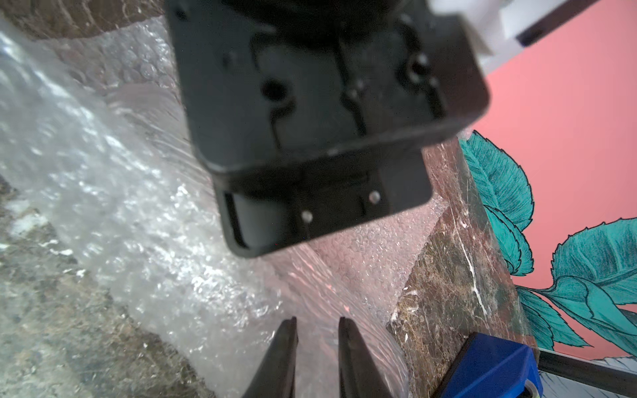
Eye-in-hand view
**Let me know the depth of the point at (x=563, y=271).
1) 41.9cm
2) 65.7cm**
1

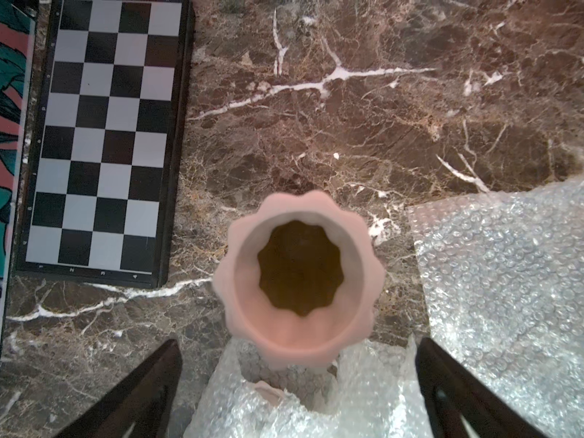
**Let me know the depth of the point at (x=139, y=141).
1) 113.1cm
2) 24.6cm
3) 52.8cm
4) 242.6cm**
2

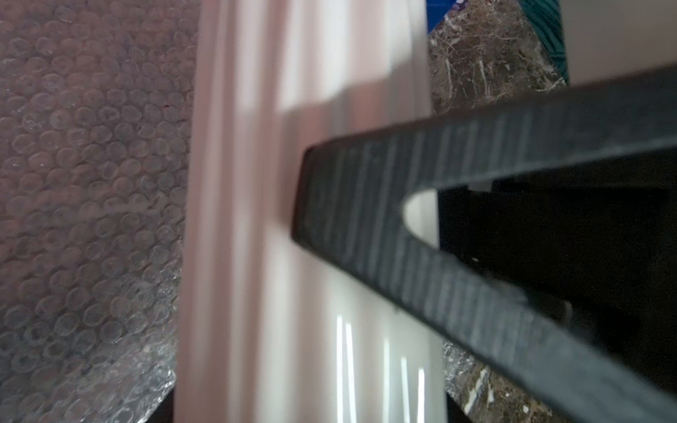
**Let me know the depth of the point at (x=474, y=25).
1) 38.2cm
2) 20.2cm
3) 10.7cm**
1

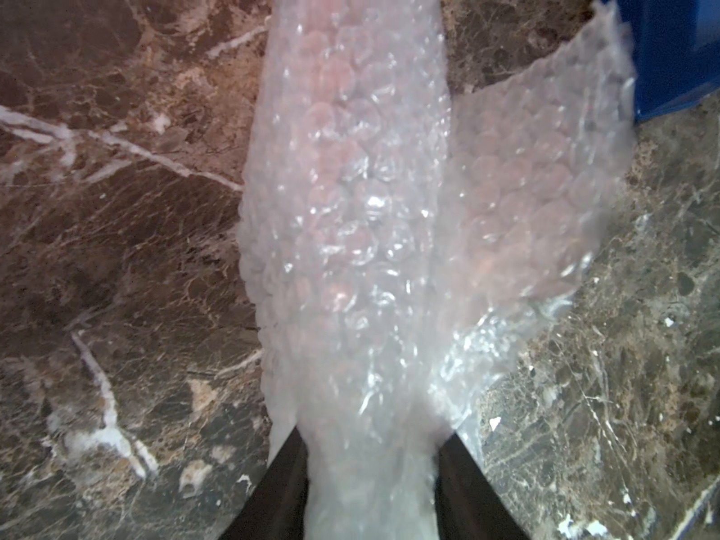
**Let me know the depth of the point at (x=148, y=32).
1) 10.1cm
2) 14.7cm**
2

